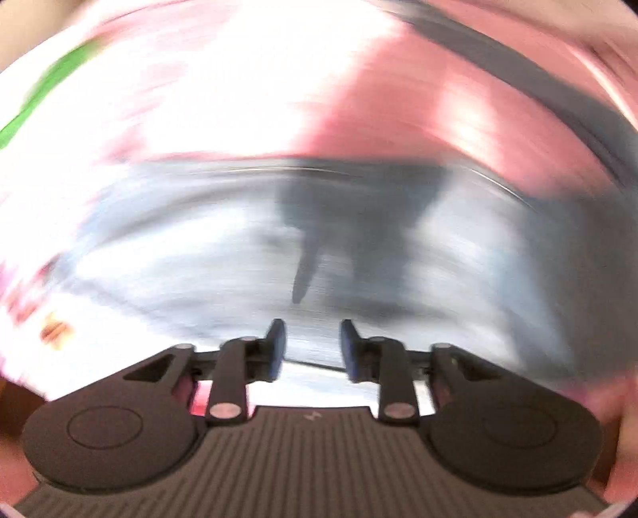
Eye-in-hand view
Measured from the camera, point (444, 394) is 71 mm away.
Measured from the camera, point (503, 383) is 64 mm away.
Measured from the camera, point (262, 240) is 179 mm away.
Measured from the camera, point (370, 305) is 171 mm away.
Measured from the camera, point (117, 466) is 36 mm away.
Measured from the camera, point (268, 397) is 163 mm away.
